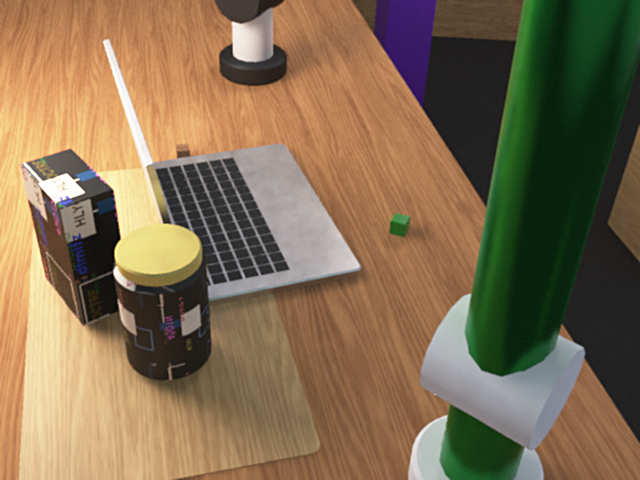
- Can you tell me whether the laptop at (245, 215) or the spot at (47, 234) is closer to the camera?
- The spot at (47, 234)
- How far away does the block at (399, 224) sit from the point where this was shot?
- About 99.0 cm
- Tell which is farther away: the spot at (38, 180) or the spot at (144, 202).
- The spot at (144, 202)
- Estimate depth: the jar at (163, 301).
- About 71.7 cm
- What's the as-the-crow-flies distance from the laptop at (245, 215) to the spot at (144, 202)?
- About 14.5 cm
